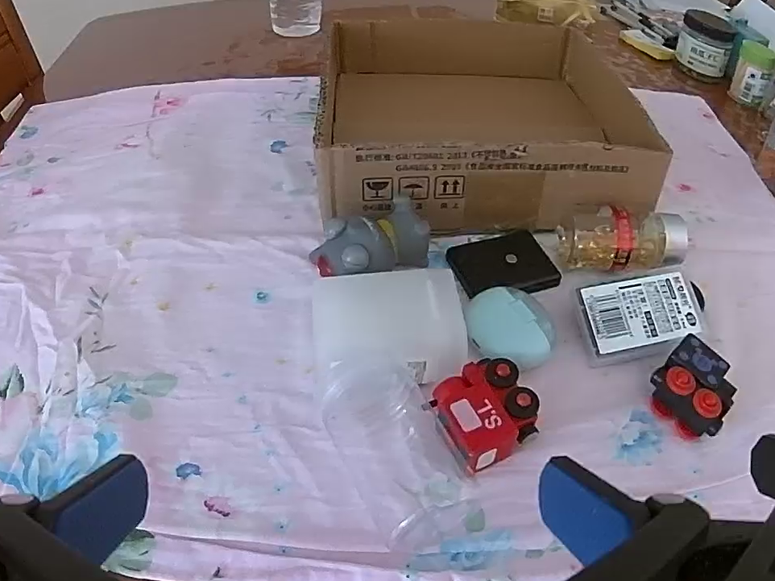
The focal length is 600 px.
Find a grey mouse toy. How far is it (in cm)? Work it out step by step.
Location: (358, 245)
Endpoints: (324, 239), (429, 229)
Span in pixels = sqrt((429 - 324)^2 + (239 - 229)^2) = 105 px
Real span: about 6.6 cm
Distance from the camera = focal length * real span / span in pixels = 600 * 6.6 / 105 = 37.7 cm
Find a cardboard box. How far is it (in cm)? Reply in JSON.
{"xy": [501, 125], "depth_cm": 50.5}
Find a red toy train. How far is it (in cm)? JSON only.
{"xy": [487, 412], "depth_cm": 29.9}
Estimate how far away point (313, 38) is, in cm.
67.1
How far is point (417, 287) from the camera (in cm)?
33.8
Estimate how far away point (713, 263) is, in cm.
40.6
